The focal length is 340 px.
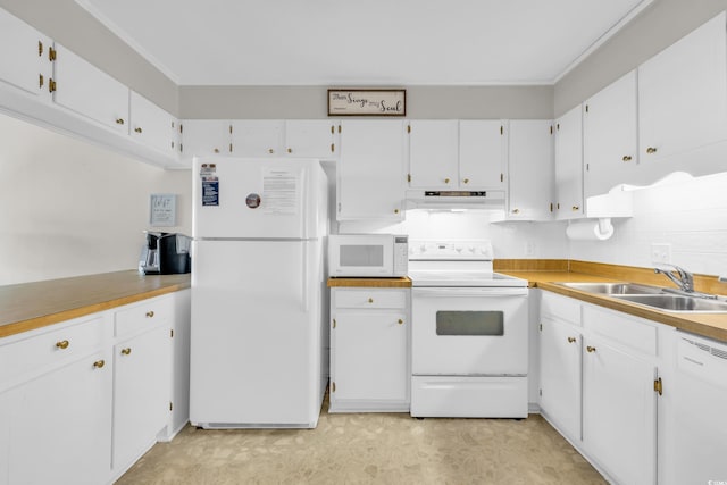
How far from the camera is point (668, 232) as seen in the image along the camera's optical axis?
1973 mm

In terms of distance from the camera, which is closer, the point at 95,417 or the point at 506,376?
the point at 95,417

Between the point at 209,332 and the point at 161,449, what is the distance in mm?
691

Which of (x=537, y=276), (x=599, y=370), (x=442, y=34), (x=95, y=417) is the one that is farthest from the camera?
(x=537, y=276)

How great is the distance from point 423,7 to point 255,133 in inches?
61.2

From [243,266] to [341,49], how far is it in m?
1.60

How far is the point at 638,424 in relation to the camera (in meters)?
1.44

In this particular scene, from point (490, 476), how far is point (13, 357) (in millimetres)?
2085

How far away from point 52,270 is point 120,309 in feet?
3.06

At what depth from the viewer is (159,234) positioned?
247 cm

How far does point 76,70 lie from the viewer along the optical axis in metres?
1.81

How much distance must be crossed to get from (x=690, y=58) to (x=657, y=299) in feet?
3.91

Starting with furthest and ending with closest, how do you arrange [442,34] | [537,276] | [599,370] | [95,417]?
[537,276] > [442,34] > [599,370] > [95,417]

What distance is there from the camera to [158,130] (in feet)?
8.27

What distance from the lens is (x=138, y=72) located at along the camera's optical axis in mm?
2324

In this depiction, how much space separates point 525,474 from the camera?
69.4 inches

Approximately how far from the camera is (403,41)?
2215 mm

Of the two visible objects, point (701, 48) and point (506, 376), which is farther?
point (506, 376)

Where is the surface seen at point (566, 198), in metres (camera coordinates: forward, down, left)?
(2.58, -0.34, -1.55)

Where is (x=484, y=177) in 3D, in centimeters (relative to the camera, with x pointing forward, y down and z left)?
(273, -52, -98)

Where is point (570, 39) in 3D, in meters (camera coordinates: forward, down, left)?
(2.21, -1.33, -1.36)

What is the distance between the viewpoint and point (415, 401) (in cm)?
228
